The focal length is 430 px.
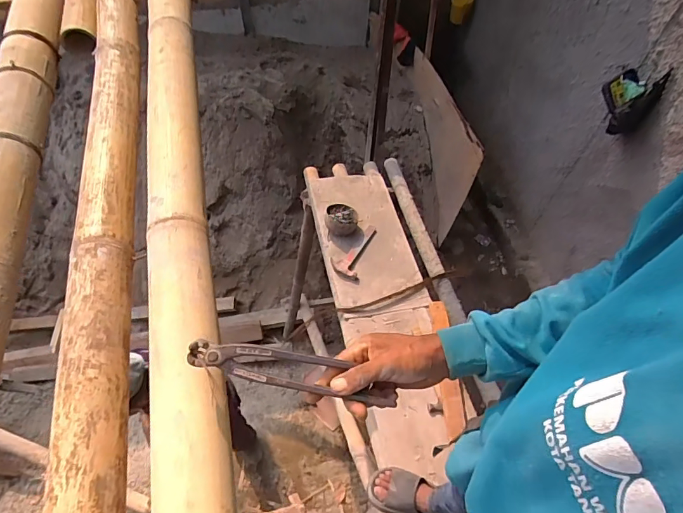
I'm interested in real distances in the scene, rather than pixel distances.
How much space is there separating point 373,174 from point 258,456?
1672mm

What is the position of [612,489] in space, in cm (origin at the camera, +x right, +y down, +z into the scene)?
(15.3, 13.2, 24.4)

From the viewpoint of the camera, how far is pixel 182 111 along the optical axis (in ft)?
2.235

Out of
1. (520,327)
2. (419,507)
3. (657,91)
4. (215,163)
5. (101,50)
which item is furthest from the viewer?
(215,163)

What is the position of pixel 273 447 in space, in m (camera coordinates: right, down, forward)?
(-0.388, 1.083, 2.445)

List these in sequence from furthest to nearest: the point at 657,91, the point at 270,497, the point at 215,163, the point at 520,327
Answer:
the point at 215,163, the point at 270,497, the point at 657,91, the point at 520,327

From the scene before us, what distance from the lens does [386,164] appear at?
2.003m

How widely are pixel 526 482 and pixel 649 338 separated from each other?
16.9cm

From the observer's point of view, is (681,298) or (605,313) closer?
(681,298)

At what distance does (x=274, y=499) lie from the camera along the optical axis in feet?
7.790

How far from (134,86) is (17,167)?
23.1 centimetres

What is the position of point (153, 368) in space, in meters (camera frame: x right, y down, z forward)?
(-0.212, 0.126, 0.487)

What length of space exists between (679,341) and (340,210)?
1536mm

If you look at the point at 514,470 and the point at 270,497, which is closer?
the point at 514,470

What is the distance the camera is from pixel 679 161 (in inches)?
77.37

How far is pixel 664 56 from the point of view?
1.945m

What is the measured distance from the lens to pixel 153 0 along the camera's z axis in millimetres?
831

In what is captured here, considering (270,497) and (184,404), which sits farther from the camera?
(270,497)

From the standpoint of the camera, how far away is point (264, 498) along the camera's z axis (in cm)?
236.0

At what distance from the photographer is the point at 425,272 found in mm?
1669

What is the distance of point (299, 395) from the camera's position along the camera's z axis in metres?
2.702

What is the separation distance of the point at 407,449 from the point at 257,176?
2.087 metres

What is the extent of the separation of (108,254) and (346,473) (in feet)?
7.580
